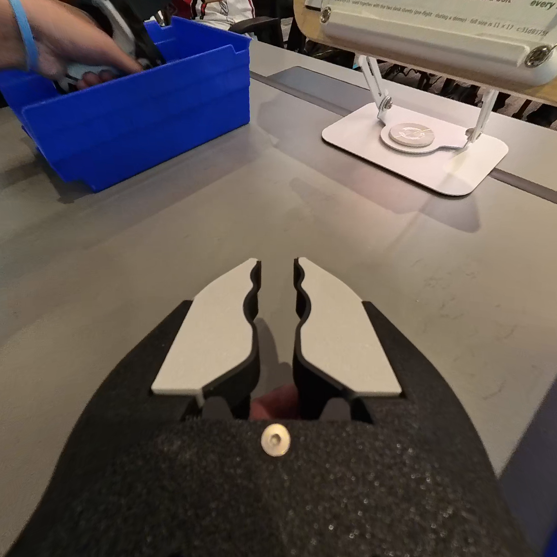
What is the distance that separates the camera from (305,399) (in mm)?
169

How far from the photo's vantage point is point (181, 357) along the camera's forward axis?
0.07 m

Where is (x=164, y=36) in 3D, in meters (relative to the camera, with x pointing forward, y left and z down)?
(0.402, 0.197, -0.416)

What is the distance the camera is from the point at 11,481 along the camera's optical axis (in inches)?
5.93

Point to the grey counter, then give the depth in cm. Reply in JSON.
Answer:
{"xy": [301, 217], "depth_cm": 27.3}

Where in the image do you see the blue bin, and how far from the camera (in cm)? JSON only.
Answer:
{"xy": [135, 126], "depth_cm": 28.6}

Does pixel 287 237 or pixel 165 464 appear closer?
pixel 165 464

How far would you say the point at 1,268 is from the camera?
0.25 meters

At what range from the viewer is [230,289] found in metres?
0.10

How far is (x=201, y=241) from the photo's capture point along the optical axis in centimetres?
25.7

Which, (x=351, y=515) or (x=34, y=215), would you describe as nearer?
(x=351, y=515)

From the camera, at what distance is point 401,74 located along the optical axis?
7.304 ft

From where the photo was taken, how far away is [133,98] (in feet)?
0.87

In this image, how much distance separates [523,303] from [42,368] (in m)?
0.41

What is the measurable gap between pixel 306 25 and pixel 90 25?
0.790ft

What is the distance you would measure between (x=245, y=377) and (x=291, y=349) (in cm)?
12.5

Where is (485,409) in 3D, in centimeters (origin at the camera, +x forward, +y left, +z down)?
(16.3, -14.4, 9.1)

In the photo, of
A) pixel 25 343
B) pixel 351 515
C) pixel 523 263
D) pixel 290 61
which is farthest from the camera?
pixel 290 61

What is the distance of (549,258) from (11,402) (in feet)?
1.58
